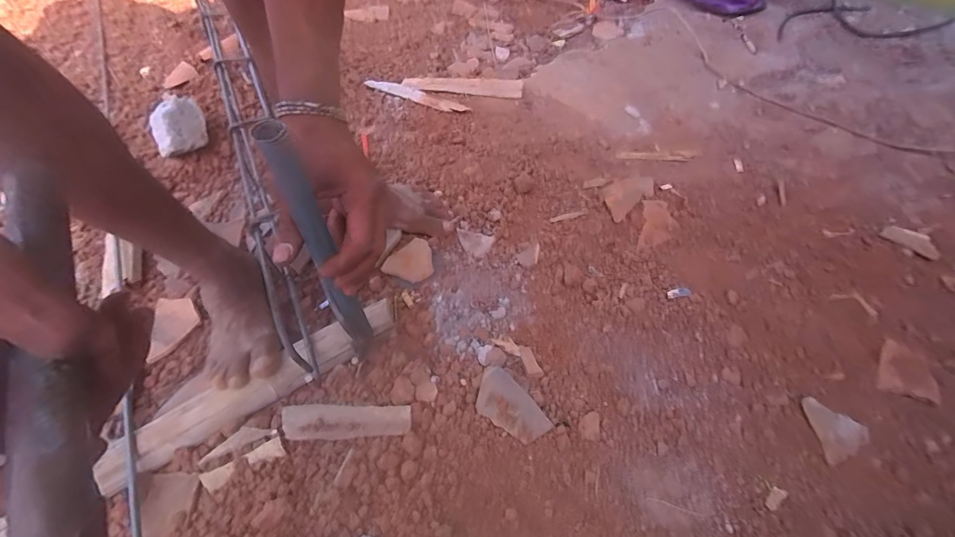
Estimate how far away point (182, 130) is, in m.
0.76
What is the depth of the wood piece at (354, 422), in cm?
48.1
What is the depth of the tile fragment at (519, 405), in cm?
47.7
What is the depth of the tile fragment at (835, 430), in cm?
43.8
